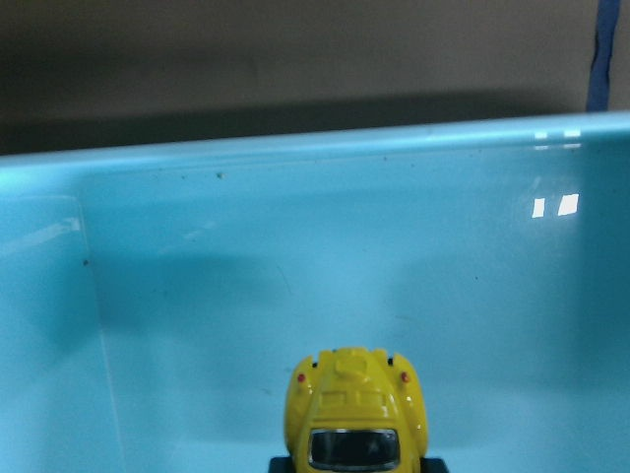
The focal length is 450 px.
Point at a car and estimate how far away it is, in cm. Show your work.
Location: (356, 409)
Edge pixels: (285, 409), (425, 409)
Apparent span = 425 - 285 = 140 px
Actual span ≈ 4.2 cm
Distance from the camera = focal length · actual span / apparent span = 450 · 4.2 / 140 = 13.5 cm
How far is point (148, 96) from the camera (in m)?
0.211
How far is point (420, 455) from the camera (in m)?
0.132
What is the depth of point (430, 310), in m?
0.224
